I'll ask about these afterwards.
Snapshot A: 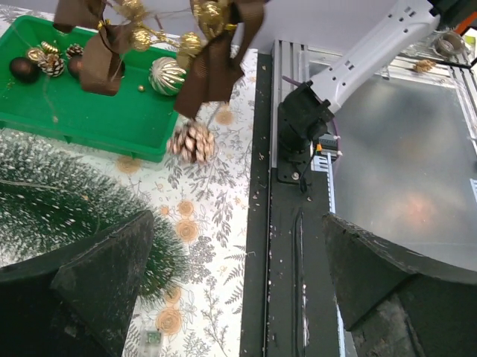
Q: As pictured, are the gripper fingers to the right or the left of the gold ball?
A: right
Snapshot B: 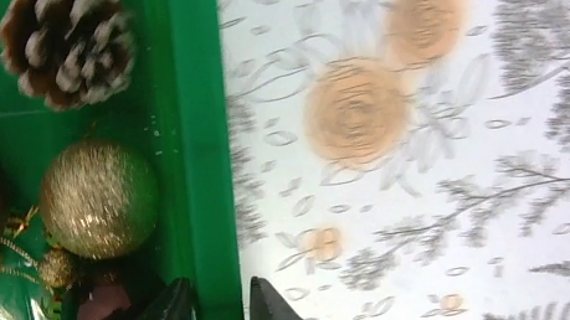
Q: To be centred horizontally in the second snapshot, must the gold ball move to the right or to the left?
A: right
